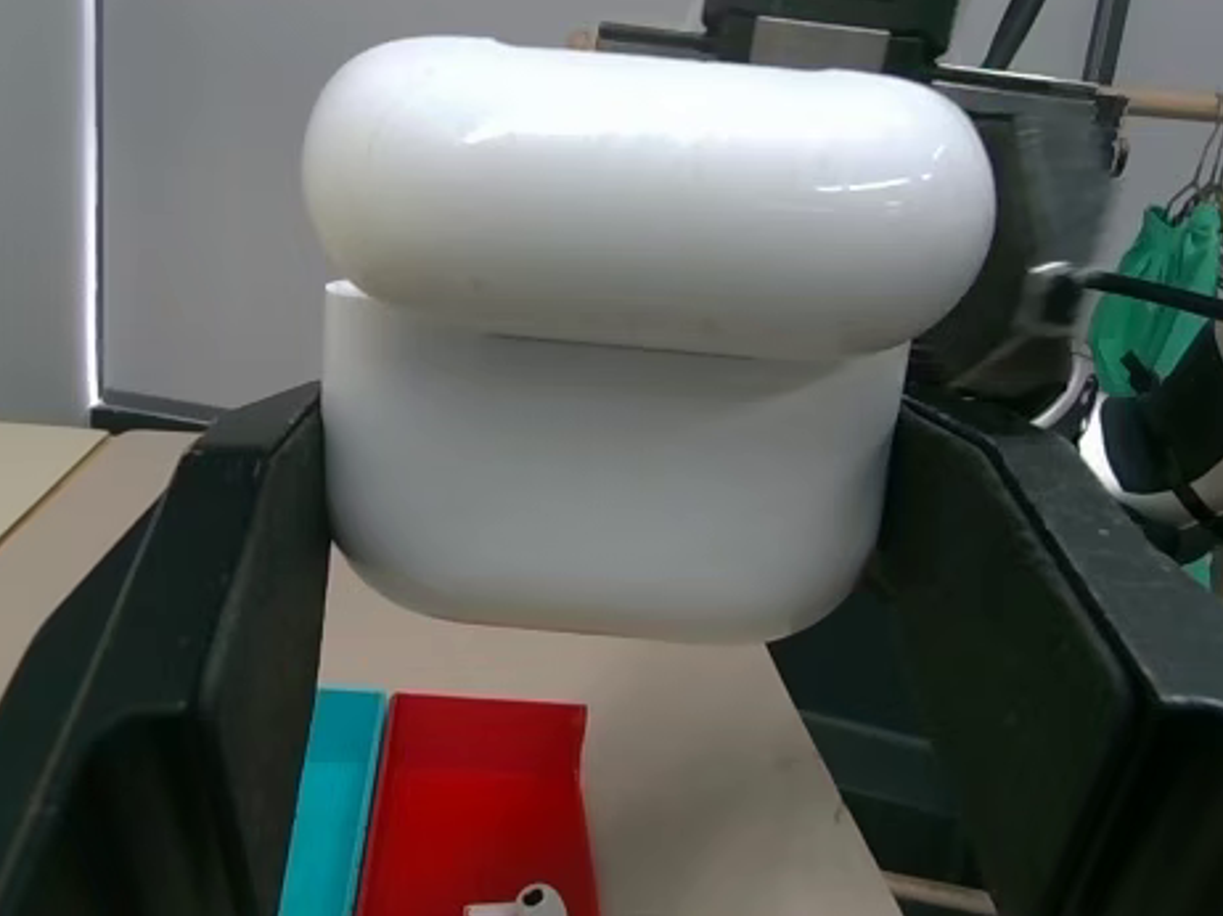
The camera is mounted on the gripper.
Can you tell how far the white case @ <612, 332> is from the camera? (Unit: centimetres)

7.9 centimetres

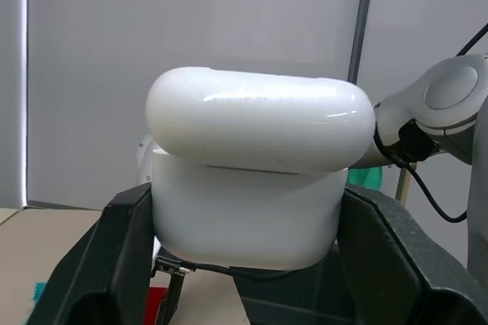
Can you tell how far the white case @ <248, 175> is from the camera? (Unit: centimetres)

8.6 centimetres

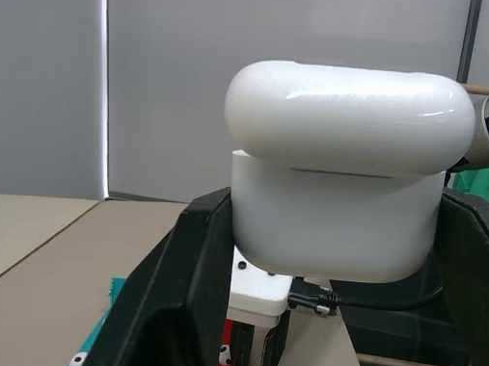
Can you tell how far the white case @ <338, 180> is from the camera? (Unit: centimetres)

8.6 centimetres

